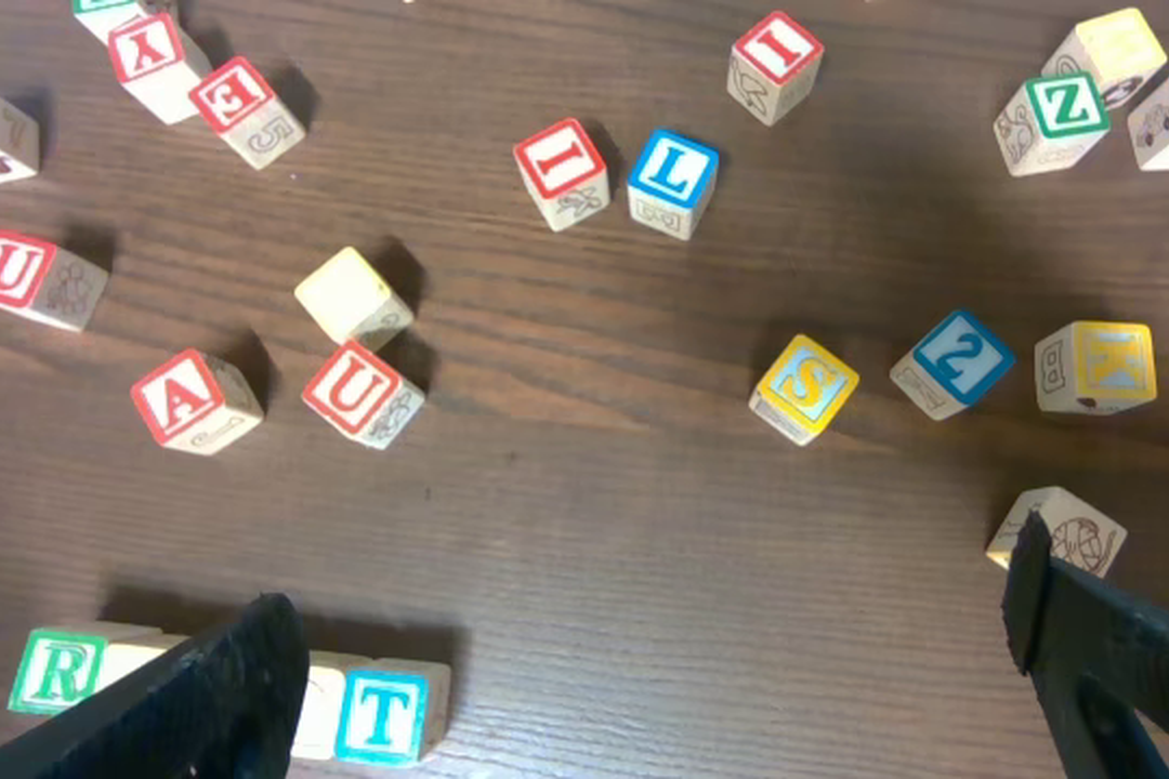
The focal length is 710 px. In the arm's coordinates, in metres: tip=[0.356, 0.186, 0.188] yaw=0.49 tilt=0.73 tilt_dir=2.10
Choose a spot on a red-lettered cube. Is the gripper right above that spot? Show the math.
Red-lettered cube: at (195, 399)
Where the gripper would land: (658, 615)
Offset right in the picture ≈ -0.182 m
Offset up in the picture ≈ 0.079 m
Picture right, in the arm's axes = (cos(yaw), sin(yaw)) = (cos(0.49), sin(0.49)) = (0.882, 0.471)
Picture up, in the arm's axes = (-sin(yaw), cos(yaw)) = (-0.471, 0.882)
Move = offset right × picture right + offset up × picture up = -0.182 × (0.882, 0.471) + 0.079 × (-0.471, 0.882) = (-0.198, -0.016) m
New position = tip + move = (0.356, 0.186) + (-0.198, -0.016) = (0.158, 0.170) m
Distance to move = √((-0.198)² + (-0.016)²) = 0.199 m
Lined up (within 0.02 m)? 0.199 ≥ 0.02, so no
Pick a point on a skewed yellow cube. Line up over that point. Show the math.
Skewed yellow cube: at (806, 388)
Where the gripper would land: (658, 615)
Offset right in the picture ≈ 0.057 m
Offset up in the picture ≈ 0.084 m
Picture right, in the arm's axes = (cos(yaw), sin(yaw)) = (cos(0.49), sin(0.49)) = (0.882, 0.471)
Picture up, in the arm's axes = (-sin(yaw), cos(yaw)) = (-0.471, 0.882)
Move = offset right × picture right + offset up × picture up = 0.057 × (0.882, 0.471) + 0.084 × (-0.471, 0.882) = (0.011, 0.101) m
New position = tip + move = (0.356, 0.186) + (0.011, 0.101) = (0.367, 0.287) m
Distance to move = √(0.011² + 0.101²) = 0.102 m
Already lined up (within 0.02 m)? 0.102 ≥ 0.02, so no
